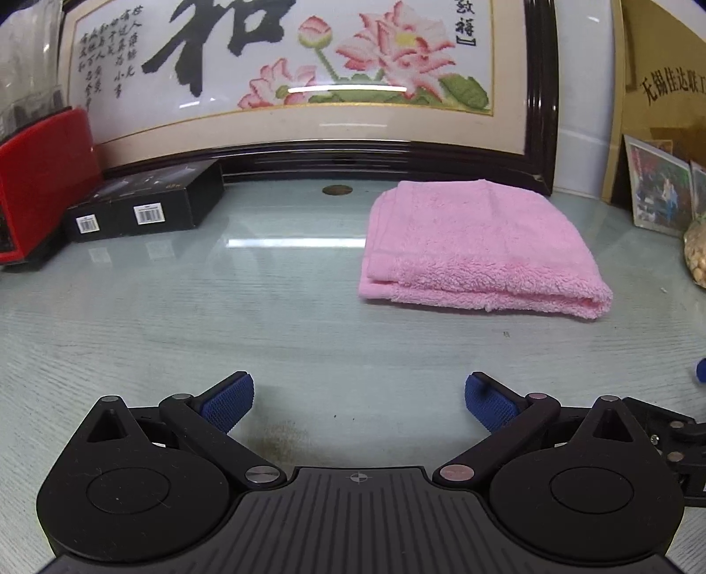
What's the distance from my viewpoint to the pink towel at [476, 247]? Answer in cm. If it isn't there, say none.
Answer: ~20.1 cm
